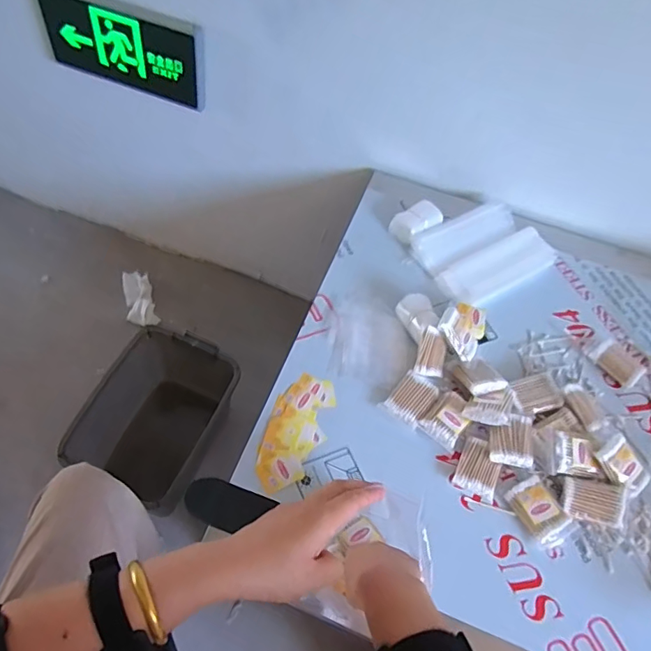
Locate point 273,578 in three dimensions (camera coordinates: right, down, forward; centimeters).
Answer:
(-3.9, 18.9, 35.4)

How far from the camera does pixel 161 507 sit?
2.890 ft

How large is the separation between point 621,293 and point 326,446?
22.90 inches

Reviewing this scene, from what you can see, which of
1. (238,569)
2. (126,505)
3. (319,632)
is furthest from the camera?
(319,632)

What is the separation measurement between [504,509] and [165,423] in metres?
0.828

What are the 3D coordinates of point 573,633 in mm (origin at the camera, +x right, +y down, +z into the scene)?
(302, 380, 619)

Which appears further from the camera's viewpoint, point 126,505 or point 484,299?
point 484,299

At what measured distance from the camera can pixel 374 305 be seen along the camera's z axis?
851 mm

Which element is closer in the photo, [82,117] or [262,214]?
[262,214]

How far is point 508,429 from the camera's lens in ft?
2.362

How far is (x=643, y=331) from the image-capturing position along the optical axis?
893mm

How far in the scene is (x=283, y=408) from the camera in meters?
0.729

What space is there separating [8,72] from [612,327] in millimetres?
1772

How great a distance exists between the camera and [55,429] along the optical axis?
1096mm

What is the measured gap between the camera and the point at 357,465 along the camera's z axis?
698 mm

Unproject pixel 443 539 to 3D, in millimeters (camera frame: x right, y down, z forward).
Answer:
(155, 287, 667)

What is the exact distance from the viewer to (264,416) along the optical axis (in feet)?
2.363

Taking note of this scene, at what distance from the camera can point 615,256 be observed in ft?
3.250

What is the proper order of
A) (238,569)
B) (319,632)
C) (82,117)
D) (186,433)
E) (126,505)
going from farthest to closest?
(82,117) > (186,433) > (319,632) > (126,505) > (238,569)

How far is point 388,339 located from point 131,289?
30.52 inches

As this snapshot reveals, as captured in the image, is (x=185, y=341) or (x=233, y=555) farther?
(x=185, y=341)

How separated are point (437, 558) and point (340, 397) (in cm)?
25.6

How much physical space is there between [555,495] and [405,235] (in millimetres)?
467
